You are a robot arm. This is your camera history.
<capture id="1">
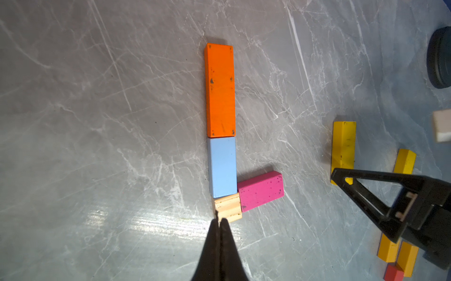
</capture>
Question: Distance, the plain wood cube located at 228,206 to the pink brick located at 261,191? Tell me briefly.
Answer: Just about 4.4 centimeters.

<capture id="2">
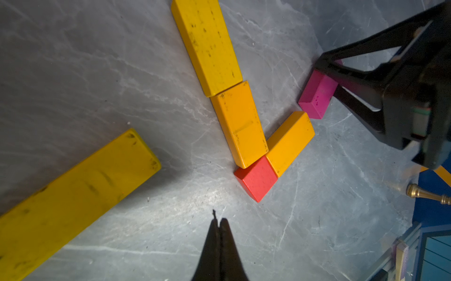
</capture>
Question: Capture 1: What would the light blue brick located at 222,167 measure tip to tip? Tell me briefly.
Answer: Estimated 6.0 centimeters.

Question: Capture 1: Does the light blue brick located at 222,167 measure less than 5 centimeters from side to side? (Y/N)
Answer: Y.

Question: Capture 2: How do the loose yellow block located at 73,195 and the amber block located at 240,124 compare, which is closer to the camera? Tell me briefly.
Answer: The loose yellow block is closer to the camera.

